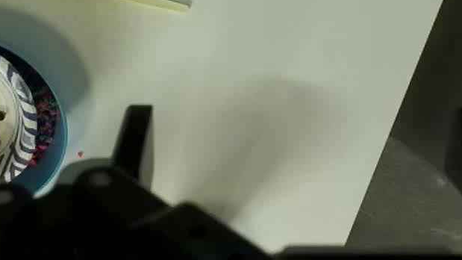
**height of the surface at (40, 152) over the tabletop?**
~75 millimeters.

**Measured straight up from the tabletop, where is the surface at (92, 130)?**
~0 millimeters.

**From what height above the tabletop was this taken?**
~531 millimeters.

